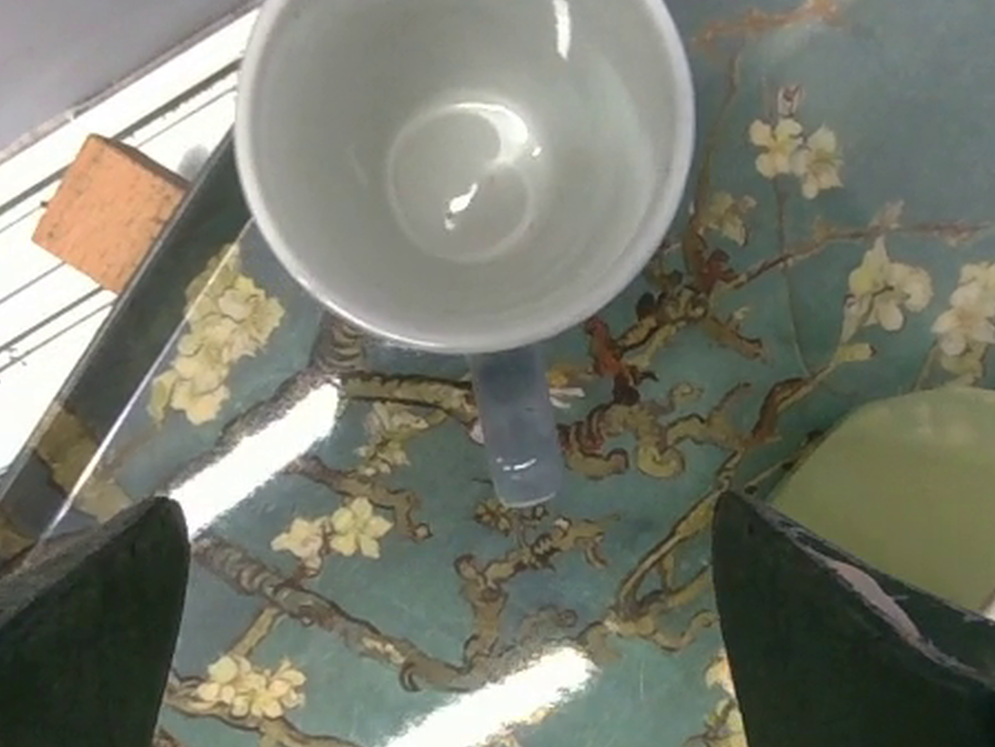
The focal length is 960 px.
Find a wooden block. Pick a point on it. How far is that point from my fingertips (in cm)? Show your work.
Where the fingertips would meet: pixel (445, 519), depth ≈ 14.9 cm
Wooden block: pixel (120, 191), depth ≈ 22.3 cm
Ahead = object depth − fingertip depth = 22.3 − 14.9 = 7.4 cm
Right of the fingertips ≈ -7.7 cm
Down from the fingertips ≈ -6.7 cm
Total distance = √(ahead² + right² + down²) = √(7.4² + (-7.7)² + (-6.7)²) = 12.6 cm
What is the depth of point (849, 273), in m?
0.231
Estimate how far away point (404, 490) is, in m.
0.238
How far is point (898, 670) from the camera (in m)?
0.088
